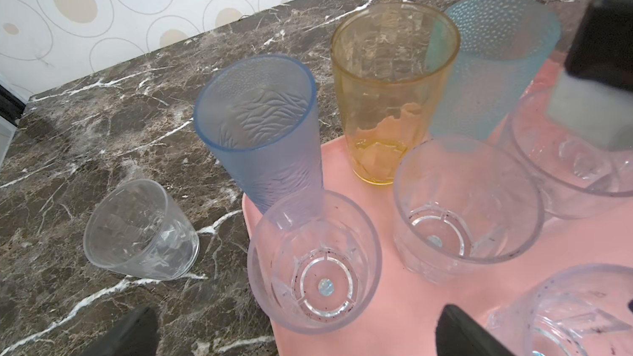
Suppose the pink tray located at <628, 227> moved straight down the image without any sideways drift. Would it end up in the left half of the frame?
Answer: no
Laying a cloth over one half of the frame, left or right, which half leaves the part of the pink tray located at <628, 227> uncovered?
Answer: left
